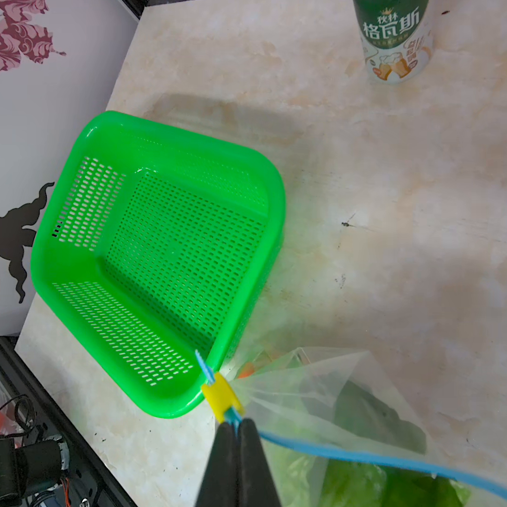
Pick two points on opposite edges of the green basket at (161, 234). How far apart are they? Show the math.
Physical span ≈ 26.3 cm
Opposite edges: (102, 366), (203, 135)
Apparent span = sqrt((203 - 102)^2 + (366 - 135)^2) = 252 px
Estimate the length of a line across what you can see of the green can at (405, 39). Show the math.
Physical span ≈ 6.8 cm
Opposite edges: (361, 39), (432, 39)
Apparent span = 432 - 361 = 71 px
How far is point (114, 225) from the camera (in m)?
0.530
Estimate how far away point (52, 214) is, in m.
0.479
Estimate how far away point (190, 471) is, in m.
0.379
